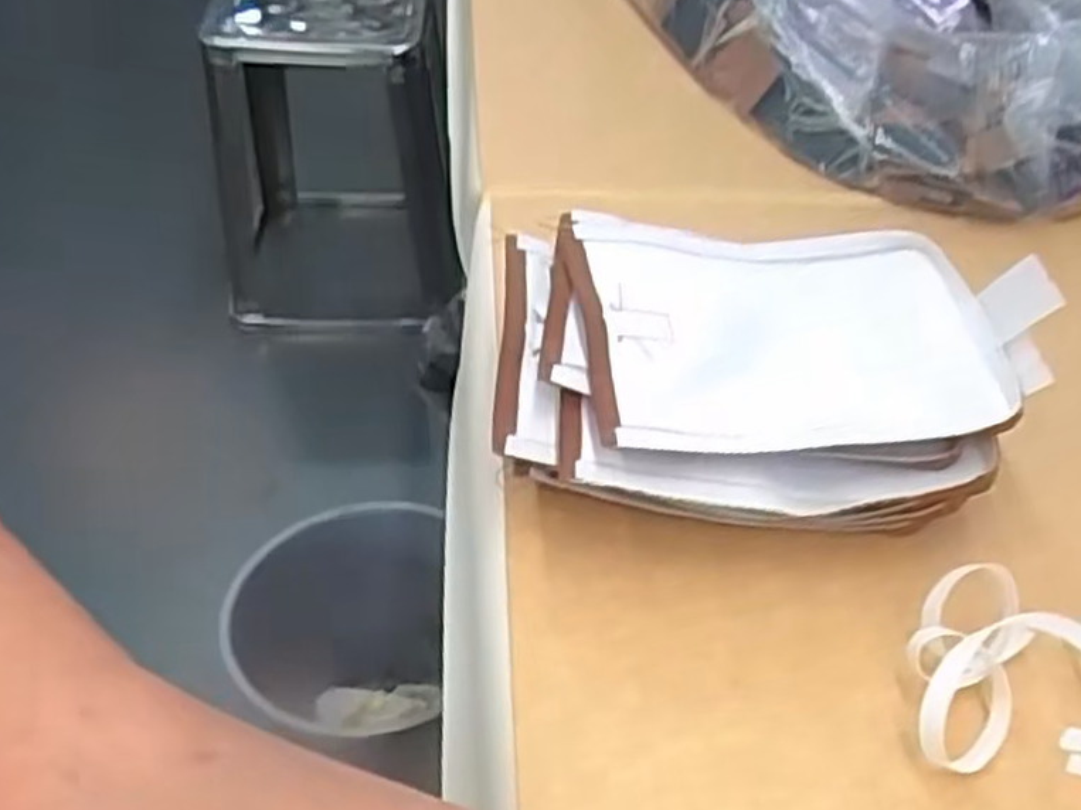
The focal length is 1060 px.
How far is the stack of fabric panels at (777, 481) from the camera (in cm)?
45.7
